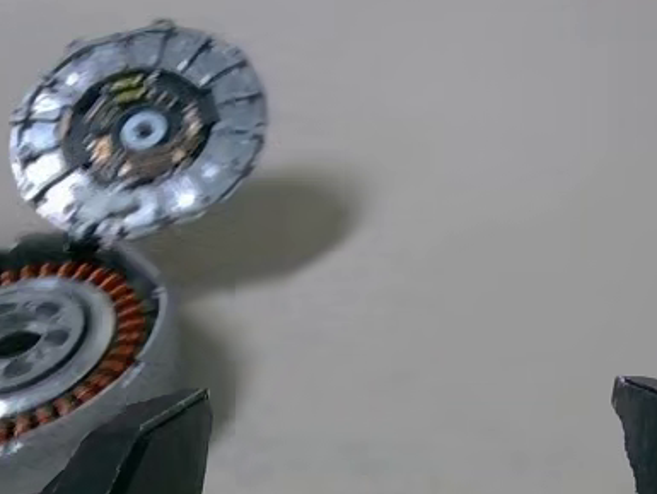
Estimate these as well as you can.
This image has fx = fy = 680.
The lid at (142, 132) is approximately 9.3 centimeters in width.
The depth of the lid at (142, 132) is 24.6 centimeters.
